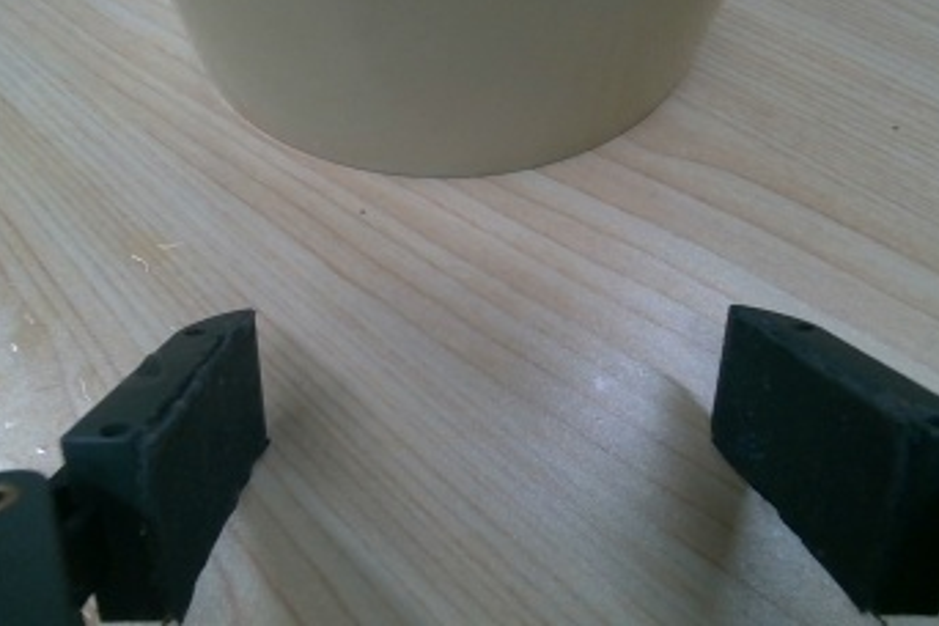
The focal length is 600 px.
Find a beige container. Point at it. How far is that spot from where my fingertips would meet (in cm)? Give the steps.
Where the fingertips would meet: pixel (482, 331), depth ≈ 11.2 cm
Beige container: pixel (421, 70), depth ≈ 10.5 cm
Ahead = object depth - fingertip depth = 10.5 - 11.2 = -0.7 cm
Right of the fingertips ≈ -1.1 cm
Down from the fingertips ≈ -4.6 cm
Total distance = sqrt(ahead^2 + right^2 + down^2) = sqrt((-0.7)^2 + (-1.1)^2 + (-4.6)^2) = 4.8 cm
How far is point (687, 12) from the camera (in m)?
0.114
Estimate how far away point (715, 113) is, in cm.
13.9
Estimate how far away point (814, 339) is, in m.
0.076
